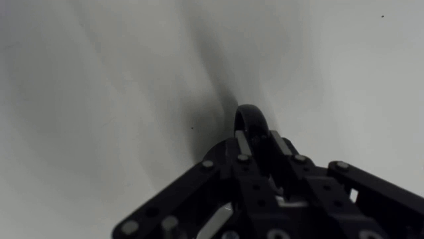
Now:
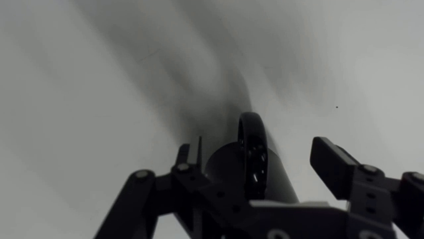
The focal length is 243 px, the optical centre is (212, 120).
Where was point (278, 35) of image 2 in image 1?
[139, 50]
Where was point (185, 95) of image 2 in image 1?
[44, 94]
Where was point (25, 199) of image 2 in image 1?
out of view
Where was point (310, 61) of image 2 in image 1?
[170, 81]
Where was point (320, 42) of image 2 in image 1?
[178, 65]
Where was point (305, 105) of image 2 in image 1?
[165, 122]
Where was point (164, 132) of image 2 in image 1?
[21, 130]
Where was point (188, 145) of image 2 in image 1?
on the gripper
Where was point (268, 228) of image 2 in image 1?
on the gripper
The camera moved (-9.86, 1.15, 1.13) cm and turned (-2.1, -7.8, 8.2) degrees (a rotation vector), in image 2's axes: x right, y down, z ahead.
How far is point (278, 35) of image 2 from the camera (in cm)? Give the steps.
Match in image 1: (139, 50)
Lens distortion: small
Without the rotation = (139, 50) rotated by (2.1, 7.8, -8.2) degrees = (164, 51)
Shift in x = 164 - 278 = -114 px
Pixels from centre = 164 - 212 = -48 px
Depth = (focal length × move right - pixels from centre × move ahead) / shift = (243 × (-9.86) - (-48) × 1.13) / (-114) = (-2395.98 - (-54.24)) / (-114) = -2341.74 / (-114) = 20.5 cm
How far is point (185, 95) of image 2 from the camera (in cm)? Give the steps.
Match in image 1: (44, 94)
Lens distortion: small
Without the rotation = (44, 94) rotated by (2.1, 7.8, -8.2) degrees = (86, 108)
Shift in x = 86 - 185 = -99 px
Pixels from centre = 86 - 212 = -126 px
Depth = (focal length × move right - pixels from centre × move ahead) / shift = (243 × (-9.86) - (-126) × 1.13) / (-99) = (-2395.98 - (-142.38)) / (-99) = -2253.6 / (-99) = 22.8 cm
